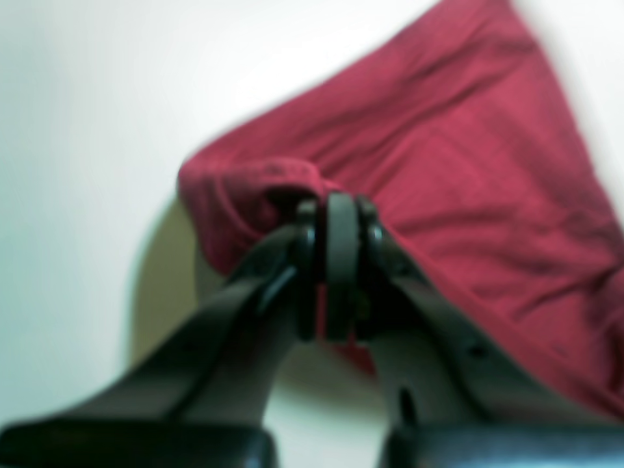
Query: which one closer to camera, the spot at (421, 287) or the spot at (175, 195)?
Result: the spot at (421, 287)
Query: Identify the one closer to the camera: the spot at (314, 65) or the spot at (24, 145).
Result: the spot at (24, 145)
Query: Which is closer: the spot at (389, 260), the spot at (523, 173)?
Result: the spot at (389, 260)
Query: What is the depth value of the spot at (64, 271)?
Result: 0.223m
